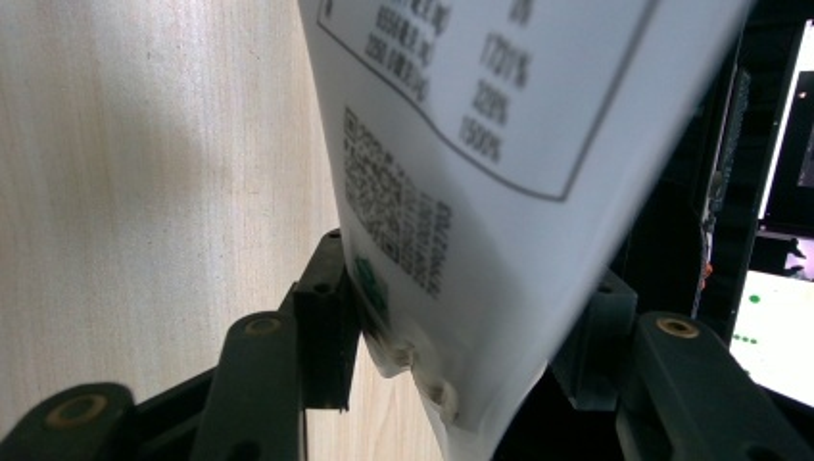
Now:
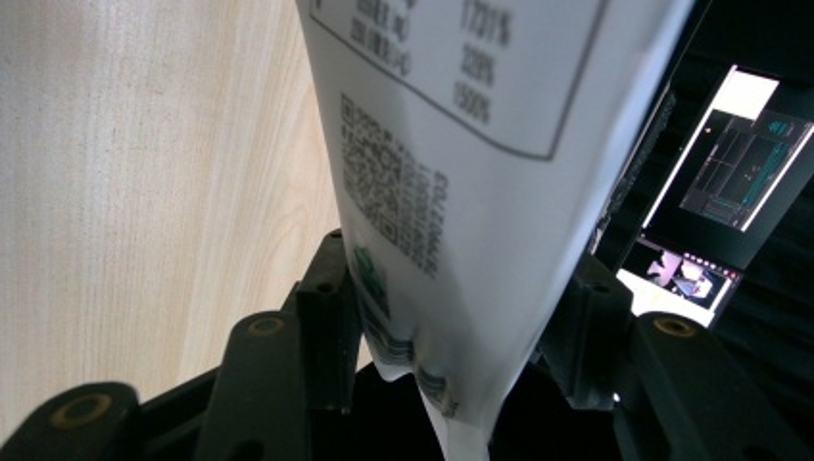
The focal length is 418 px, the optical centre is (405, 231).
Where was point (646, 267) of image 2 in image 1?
[780, 262]
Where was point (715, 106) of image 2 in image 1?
[801, 70]
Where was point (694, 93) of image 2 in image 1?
[769, 63]
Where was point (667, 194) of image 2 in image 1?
[776, 176]
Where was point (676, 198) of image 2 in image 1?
[791, 177]
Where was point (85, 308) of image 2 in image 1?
hidden
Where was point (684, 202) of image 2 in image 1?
[802, 179]
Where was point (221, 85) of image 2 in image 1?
[308, 173]
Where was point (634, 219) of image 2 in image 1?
[745, 213]
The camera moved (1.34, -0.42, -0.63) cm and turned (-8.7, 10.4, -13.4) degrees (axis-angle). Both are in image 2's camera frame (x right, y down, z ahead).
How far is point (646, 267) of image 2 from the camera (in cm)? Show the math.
In image 1: (780, 262)
Lens distortion: small
With the camera's turn undone = (780, 262) rotated by (8.7, -10.4, 13.4) degrees = (650, 265)
Parallax in x = 650 − 646 = 4 px, too small to triangulate
Depth ≈ 127.4 cm
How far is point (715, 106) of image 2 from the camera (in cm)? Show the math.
In image 1: (801, 70)
Lens distortion: small
With the camera's turn undone = (801, 70) rotated by (8.7, -10.4, 13.4) degrees = (722, 104)
Parallax in x = 722 − 715 = 7 px, too small to triangulate
Depth ≈ 113.6 cm
